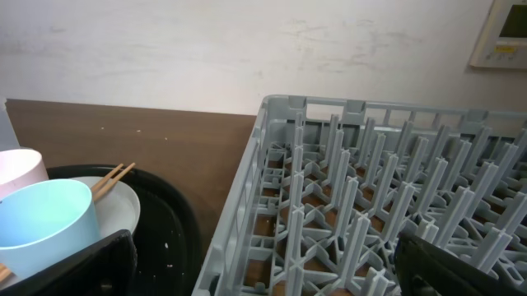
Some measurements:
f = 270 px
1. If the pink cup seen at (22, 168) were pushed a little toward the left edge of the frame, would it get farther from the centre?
Yes.
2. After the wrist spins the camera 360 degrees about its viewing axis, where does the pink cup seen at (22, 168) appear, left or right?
Left.
